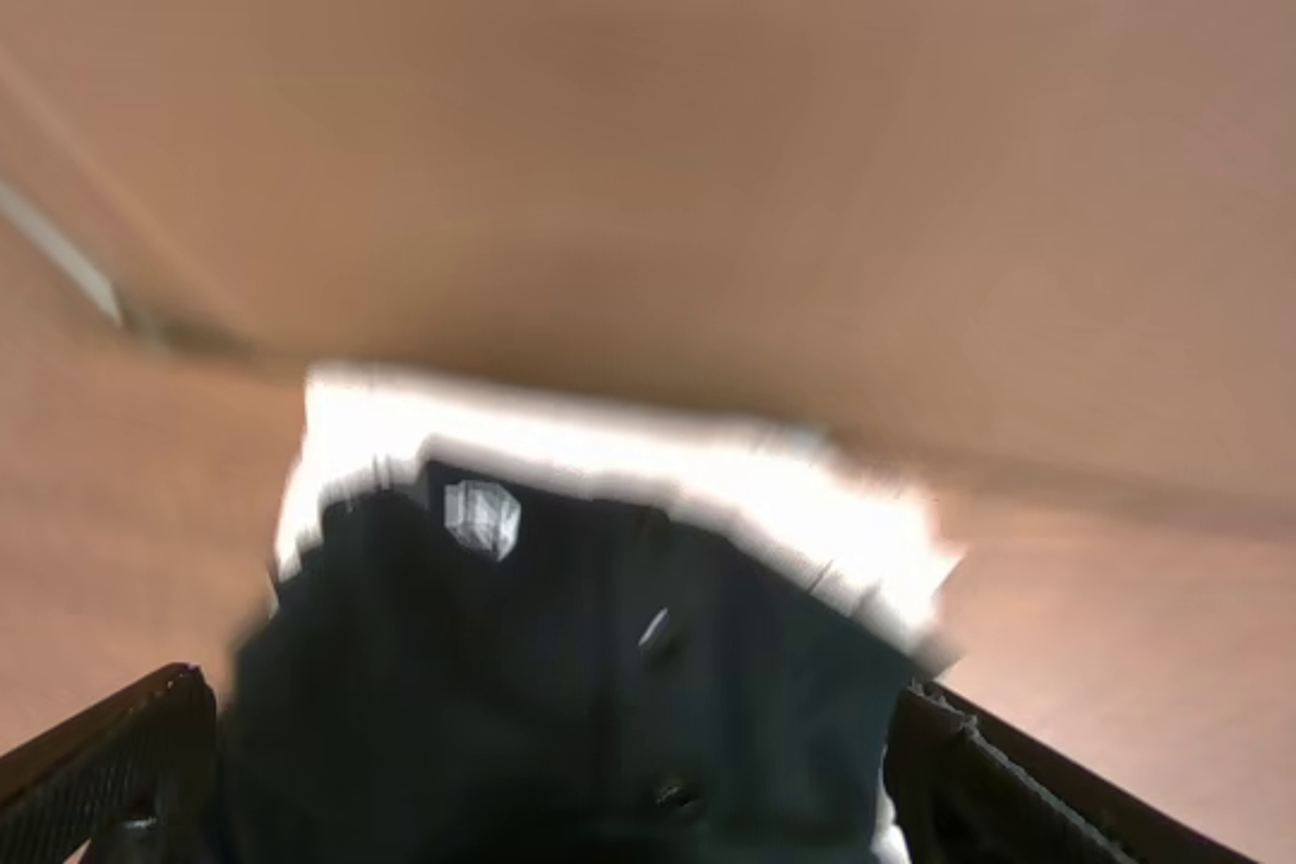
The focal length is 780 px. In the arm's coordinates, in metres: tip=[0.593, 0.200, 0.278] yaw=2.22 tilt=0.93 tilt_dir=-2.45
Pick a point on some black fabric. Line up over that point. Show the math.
Black fabric: at (466, 728)
Spot straight below the gripper: (579, 777)
Error right in the image ≈ -0.032 m
Error up in the image ≈ 0.013 m
Image right, in the arm's axes = (cos(yaw), sin(yaw)) = (cos(2.22), sin(2.22)) = (-0.605, 0.797)
Image up, in the arm's axes = (-sin(yaw), cos(yaw)) = (-0.797, -0.605)
Move = error right * image right + error up * image up = -0.032 * (-0.605, 0.797) + 0.013 * (-0.797, -0.605) = (0.009, -0.033) m
New position = tip + move = (0.593, 0.200) + (0.009, -0.033) = (0.602, 0.167) m
Distance to move = sqrt(0.009^2 + (-0.033)^2) = 0.034 m
Lined up before moving (within 0.02 m)? 0.034 >= 0.02, so no
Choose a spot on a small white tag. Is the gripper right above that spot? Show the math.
Small white tag: at (483, 512)
Spot straight below the gripper: (579, 777)
Error right in the image ≈ -0.034 m
Error up in the image ≈ 0.086 m
Image right, in the arm's axes = (cos(yaw), sin(yaw)) = (cos(2.22), sin(2.22)) = (-0.605, 0.797)
Image up, in the arm's axes = (-sin(yaw), cos(yaw)) = (-0.797, -0.605)
Move = error right * image right + error up * image up = -0.034 * (-0.605, 0.797) + 0.086 * (-0.797, -0.605) = (-0.048, -0.079) m
New position = tip + move = (0.593, 0.200) + (-0.048, -0.079) = (0.545, 0.121) m
Distance to move = sqrt((-0.048)^2 + (-0.079)^2) = 0.092 m
Lined up (within 0.02 m)? 0.092 >= 0.02, so no
